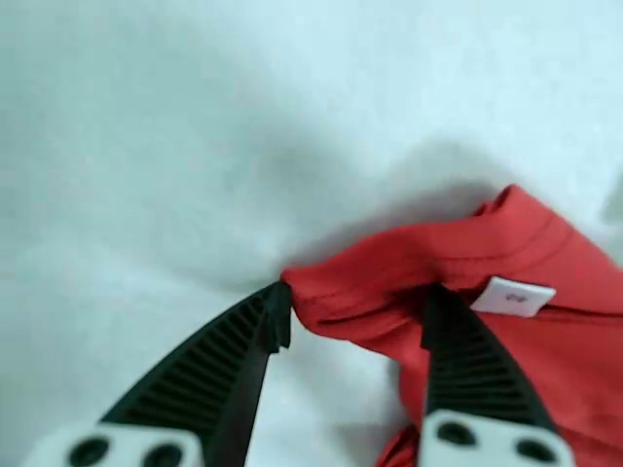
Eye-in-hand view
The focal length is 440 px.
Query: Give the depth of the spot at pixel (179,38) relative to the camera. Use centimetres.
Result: 8.7 centimetres
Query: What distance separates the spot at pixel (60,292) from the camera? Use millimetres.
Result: 118 millimetres
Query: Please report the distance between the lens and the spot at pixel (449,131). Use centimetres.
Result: 9.8 centimetres
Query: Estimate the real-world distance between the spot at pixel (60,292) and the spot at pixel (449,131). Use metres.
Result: 0.107 metres
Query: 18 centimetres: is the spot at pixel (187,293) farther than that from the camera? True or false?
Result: False
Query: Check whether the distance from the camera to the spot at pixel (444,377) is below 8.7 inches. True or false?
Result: True
